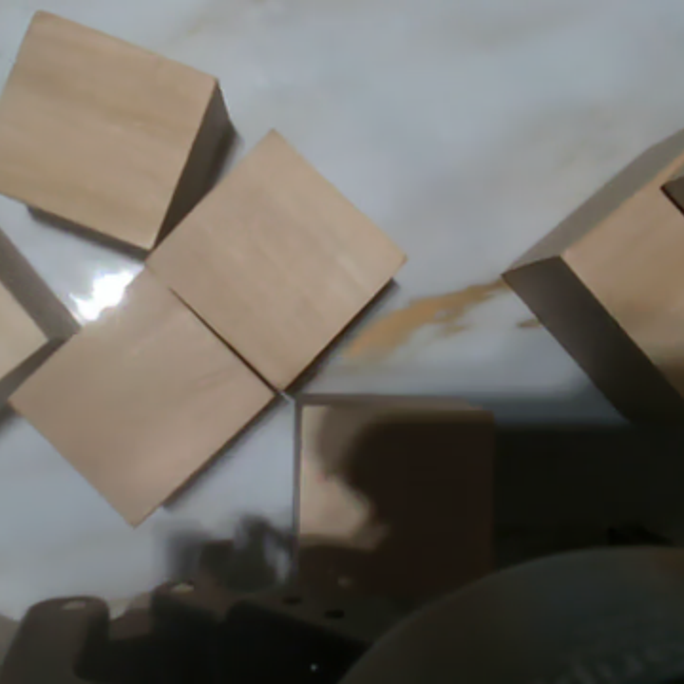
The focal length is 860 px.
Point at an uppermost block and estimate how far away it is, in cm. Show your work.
Position in the image: (109, 139)
Edges: (74, 222), (142, 49)
Apparent size = sqrt((142 - 74)^2 + (222 - 49)^2) = 186 px
True size: about 4.8 cm
Distance = focal length * true size / apparent size = 860 * 4.8 / 186 = 22.2 cm
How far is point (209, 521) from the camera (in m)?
0.27
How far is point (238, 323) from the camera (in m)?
0.22
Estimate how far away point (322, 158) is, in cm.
26.9
